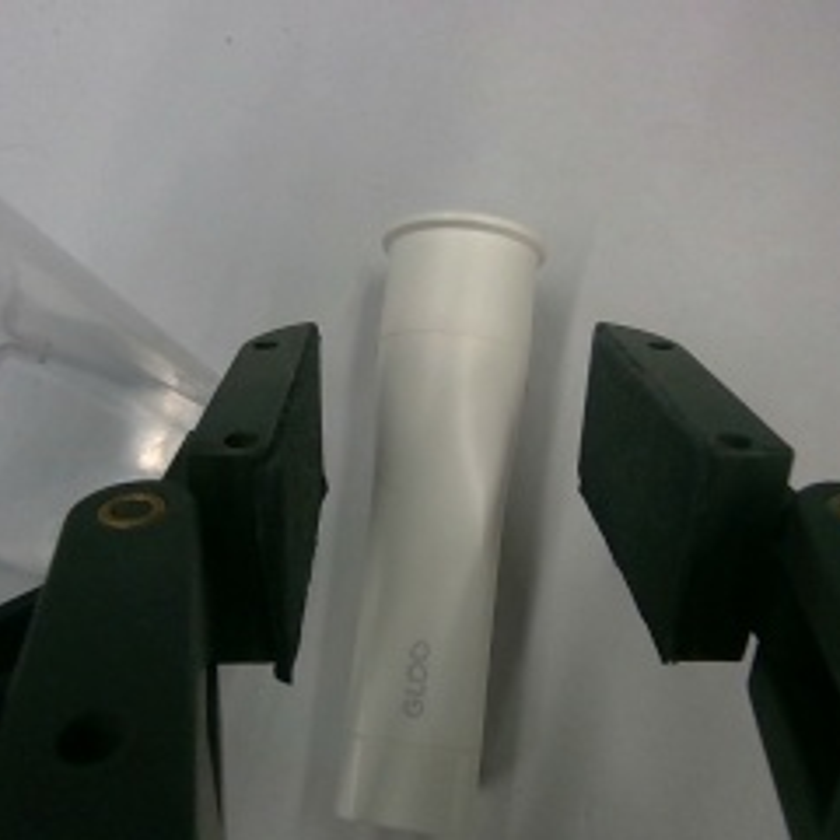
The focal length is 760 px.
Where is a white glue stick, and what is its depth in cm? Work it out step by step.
Position in the image: (439, 544)
Opposite edges: (371, 519), (503, 530)
Size in pixels = sqrt((503 - 371)^2 + (530 - 519)^2) = 132 px
Real size: about 1.9 cm
Distance = focal length * real size / size in pixels = 760 * 1.9 / 132 = 10.9 cm
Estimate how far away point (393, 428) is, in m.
0.113
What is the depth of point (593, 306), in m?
0.135
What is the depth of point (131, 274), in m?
0.146
